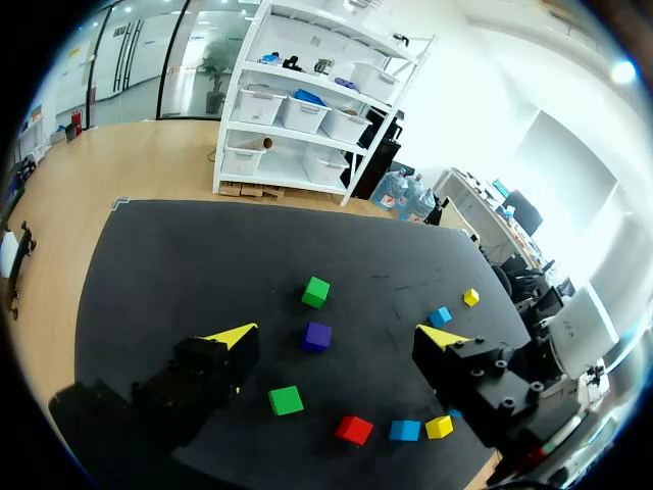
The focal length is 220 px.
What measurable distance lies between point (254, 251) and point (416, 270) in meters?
0.361

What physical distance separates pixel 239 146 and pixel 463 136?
2757mm

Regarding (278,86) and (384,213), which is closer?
(278,86)

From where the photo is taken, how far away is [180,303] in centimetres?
22.4

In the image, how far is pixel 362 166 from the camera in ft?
5.636

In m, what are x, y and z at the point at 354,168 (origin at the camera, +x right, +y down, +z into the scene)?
(0.165, -0.719, 1.823)

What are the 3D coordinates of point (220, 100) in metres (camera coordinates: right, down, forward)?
(-1.606, -2.075, 2.135)

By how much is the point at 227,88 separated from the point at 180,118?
84.8 cm

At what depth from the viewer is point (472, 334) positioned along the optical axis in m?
0.414

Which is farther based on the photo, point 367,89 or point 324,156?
point 324,156

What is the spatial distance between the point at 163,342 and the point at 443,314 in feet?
1.520

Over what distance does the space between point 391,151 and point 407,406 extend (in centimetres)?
200.8

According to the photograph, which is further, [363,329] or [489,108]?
[489,108]

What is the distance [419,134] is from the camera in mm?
2214

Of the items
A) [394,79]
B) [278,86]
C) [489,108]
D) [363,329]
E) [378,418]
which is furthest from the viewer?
[489,108]

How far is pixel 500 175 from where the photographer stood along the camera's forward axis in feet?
8.276

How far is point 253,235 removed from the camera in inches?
14.02

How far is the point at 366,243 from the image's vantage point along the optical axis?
47.1cm

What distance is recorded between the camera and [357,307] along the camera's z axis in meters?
0.346

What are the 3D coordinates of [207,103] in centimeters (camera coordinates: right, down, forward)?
(-181.3, -205.8, 209.9)

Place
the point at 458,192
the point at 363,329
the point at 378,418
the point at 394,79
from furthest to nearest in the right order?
the point at 458,192 → the point at 394,79 → the point at 363,329 → the point at 378,418

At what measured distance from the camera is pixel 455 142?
2344 millimetres

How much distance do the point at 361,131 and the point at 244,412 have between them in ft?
5.642
